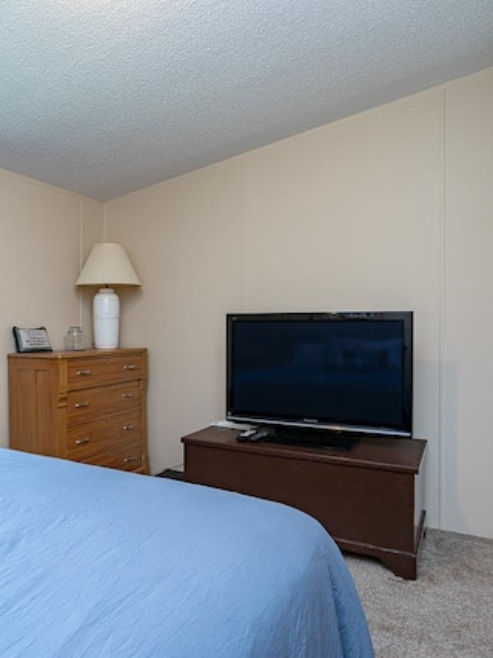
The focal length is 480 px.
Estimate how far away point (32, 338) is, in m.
3.164
